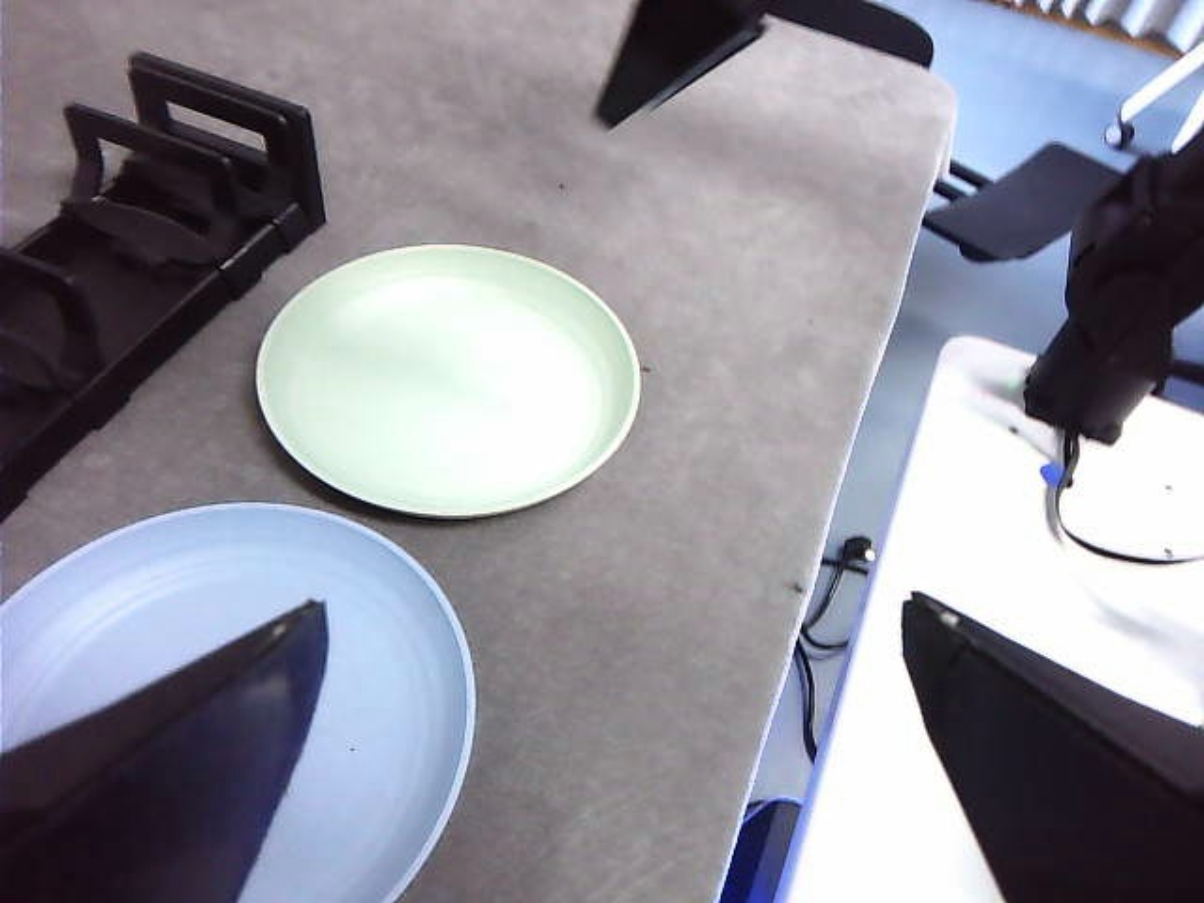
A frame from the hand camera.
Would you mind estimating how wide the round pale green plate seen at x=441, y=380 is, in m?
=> 0.202 m
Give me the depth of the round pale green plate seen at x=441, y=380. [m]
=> 0.478 m
